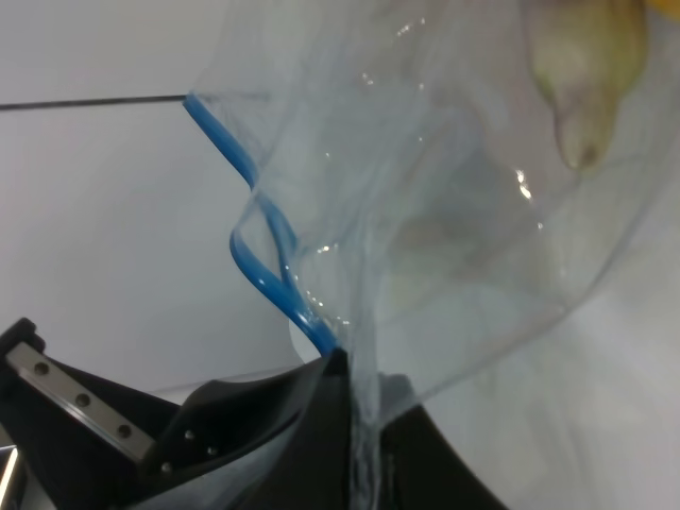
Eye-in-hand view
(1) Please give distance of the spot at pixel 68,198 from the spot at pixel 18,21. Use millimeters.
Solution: About 163 millimeters apart.
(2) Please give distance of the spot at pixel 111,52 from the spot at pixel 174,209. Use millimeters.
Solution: About 161 millimeters apart.
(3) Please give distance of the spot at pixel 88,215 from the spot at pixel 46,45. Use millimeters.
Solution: About 165 millimeters apart.
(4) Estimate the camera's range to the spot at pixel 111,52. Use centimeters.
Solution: Somewhere near 51.9 centimeters.
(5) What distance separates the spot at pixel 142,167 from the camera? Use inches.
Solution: Maybe 23.3 inches.
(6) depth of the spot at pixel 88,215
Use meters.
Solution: I'd estimate 0.614 meters.
